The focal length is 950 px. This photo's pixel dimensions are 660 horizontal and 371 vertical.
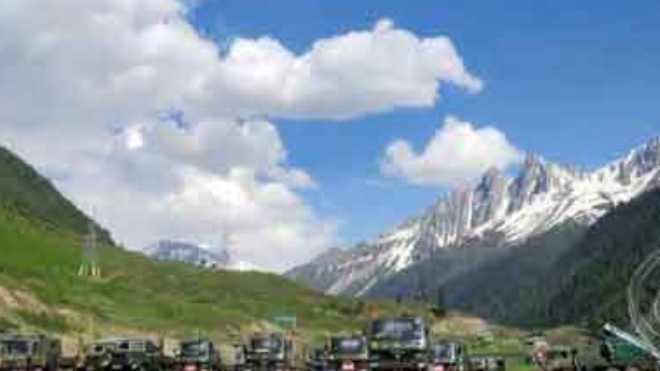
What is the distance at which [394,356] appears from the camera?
4074 cm

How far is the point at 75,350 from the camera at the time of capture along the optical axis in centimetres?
5148

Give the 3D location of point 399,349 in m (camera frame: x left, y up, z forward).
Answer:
(-3.01, -7.07, 40.81)

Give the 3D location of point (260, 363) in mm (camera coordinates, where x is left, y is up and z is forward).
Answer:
(3483, -8879, 47130)

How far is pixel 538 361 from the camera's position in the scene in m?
56.6

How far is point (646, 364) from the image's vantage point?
185 ft

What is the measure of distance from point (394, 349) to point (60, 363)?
63.4 ft

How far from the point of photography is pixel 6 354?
165 ft

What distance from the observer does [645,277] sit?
17891mm

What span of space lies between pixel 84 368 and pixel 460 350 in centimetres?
2002

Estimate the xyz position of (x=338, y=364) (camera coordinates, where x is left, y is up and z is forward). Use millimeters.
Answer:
(-384, -7928, 41715)

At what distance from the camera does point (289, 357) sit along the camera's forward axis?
4806cm

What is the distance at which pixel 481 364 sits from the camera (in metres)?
56.8

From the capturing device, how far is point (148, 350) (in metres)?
48.5
